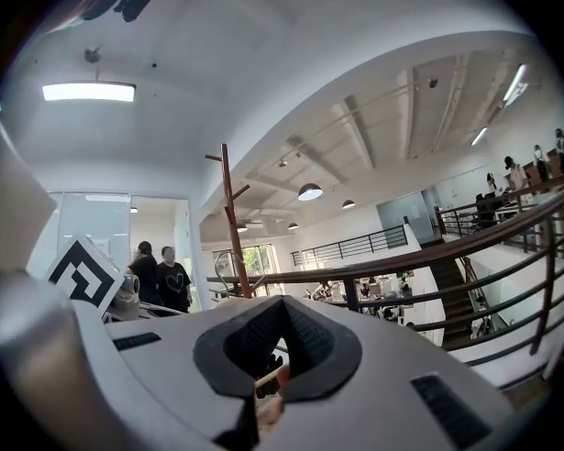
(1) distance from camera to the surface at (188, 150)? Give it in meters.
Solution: About 2.32 metres.
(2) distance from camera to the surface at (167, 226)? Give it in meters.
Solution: About 2.50 metres.
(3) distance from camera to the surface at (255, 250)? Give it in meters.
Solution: About 7.04 metres.
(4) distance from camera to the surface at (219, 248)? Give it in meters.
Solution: About 5.47 metres.
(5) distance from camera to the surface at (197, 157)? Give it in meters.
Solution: About 2.44 metres.
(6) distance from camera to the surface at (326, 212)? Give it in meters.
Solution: About 6.88 metres.
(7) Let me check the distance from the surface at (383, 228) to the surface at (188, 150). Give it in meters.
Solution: About 7.25 metres.
